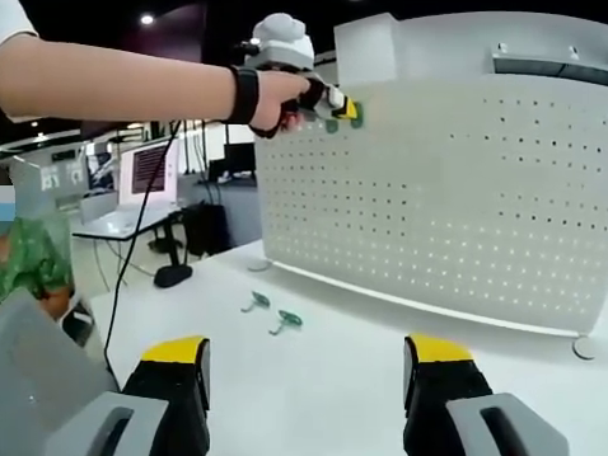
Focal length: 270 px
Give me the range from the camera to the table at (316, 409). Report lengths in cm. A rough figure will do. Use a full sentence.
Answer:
From the lens, the table at (316, 409) is about 25 cm away.
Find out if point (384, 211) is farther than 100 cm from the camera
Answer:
no
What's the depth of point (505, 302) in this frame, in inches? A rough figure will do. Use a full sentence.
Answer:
Point (505, 302) lies at roughly 12 in from the camera.
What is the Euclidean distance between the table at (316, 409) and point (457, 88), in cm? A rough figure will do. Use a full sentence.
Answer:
A straight line from the table at (316, 409) to point (457, 88) would be 44 cm long.
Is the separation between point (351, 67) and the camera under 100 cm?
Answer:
no
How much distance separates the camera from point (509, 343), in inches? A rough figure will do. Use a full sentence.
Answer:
The camera is separated from point (509, 343) by 11 in.
